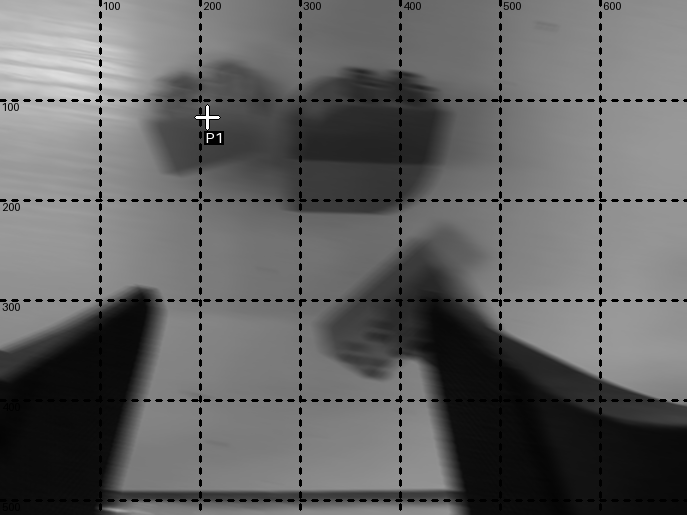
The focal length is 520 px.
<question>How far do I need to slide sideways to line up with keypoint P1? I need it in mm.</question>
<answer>left by 24 mm</answer>
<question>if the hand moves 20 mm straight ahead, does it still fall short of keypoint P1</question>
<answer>yes</answer>
